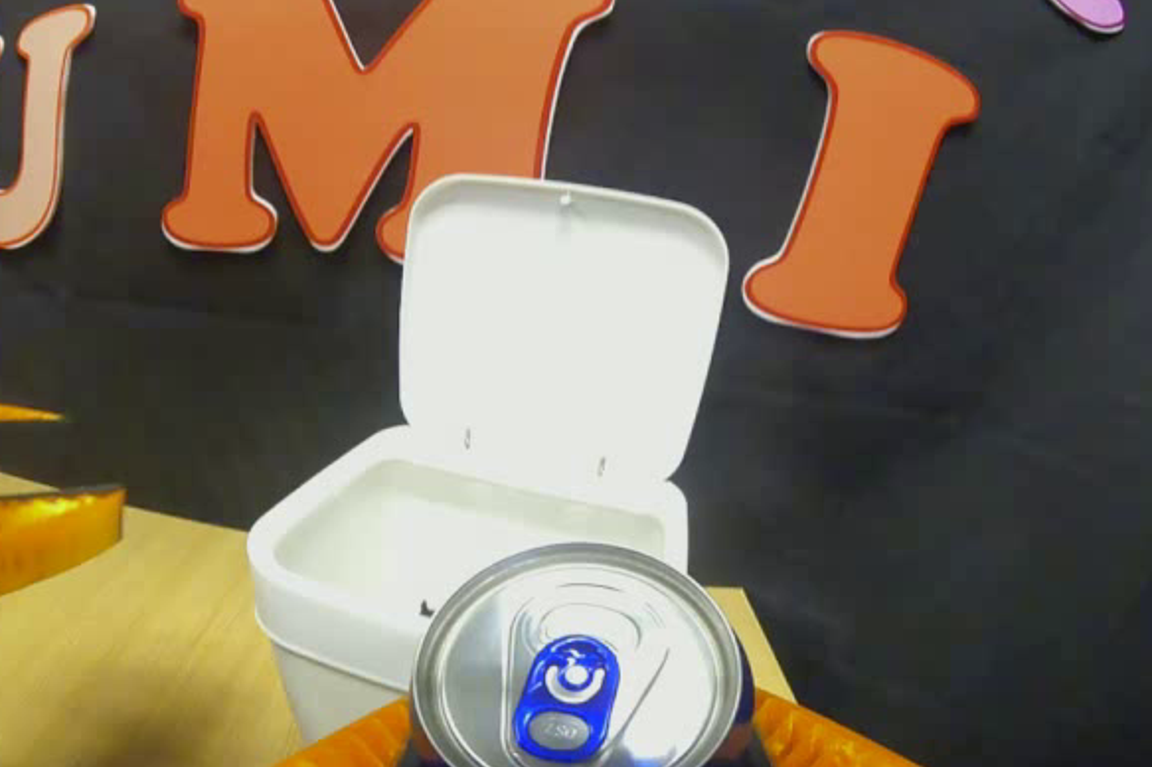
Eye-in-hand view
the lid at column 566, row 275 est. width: 7.4 inches
